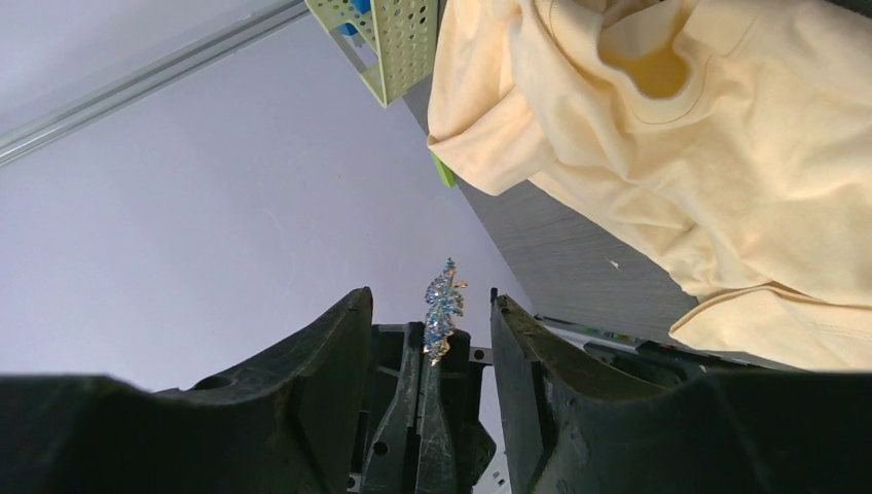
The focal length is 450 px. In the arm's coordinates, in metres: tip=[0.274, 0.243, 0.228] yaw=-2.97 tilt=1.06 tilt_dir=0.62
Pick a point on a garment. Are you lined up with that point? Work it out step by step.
Garment: pixel (677, 110)
Spot straight below the gripper: (836, 49)
Offset right in the picture ≈ -0.024 m
Offset up in the picture ≈ -0.048 m
Picture right, in the arm's axes = (cos(yaw), sin(yaw)) = (cos(-2.97), sin(-2.97)) = (-0.985, -0.171)
Picture up, in the arm's axes = (-sin(yaw), cos(yaw)) = (0.171, -0.985)
Move = offset right * picture right + offset up * picture up = -0.024 * (-0.985, -0.171) + (-0.048) * (0.171, -0.985) = (0.015, 0.051) m
Target = tip + move = (0.274, 0.243) + (0.015, 0.051) = (0.289, 0.294) m
Distance to move = sqrt(0.015^2 + 0.051^2) = 0.053 m
Lined up (within 0.02 m)? 0.053 >= 0.02, so no
